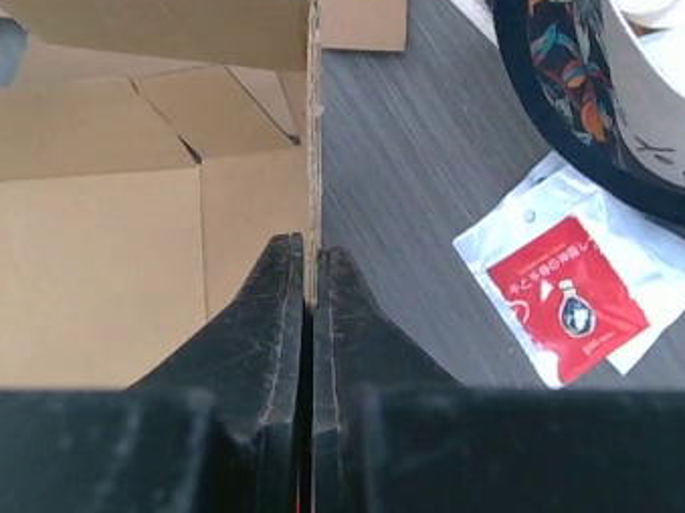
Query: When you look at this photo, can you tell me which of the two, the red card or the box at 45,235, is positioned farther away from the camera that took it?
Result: The red card
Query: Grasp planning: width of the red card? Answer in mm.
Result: ~64 millimeters
